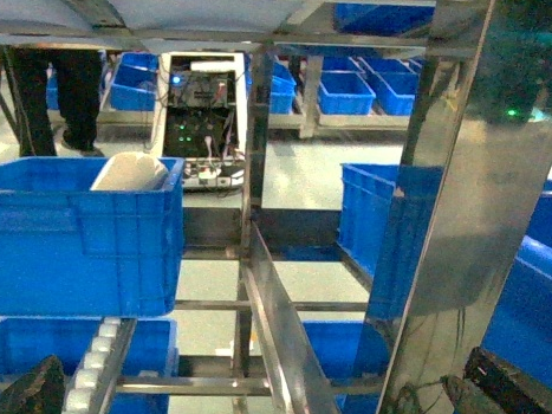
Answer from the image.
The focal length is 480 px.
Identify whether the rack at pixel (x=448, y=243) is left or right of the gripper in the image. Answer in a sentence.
Pretty sure it's right.
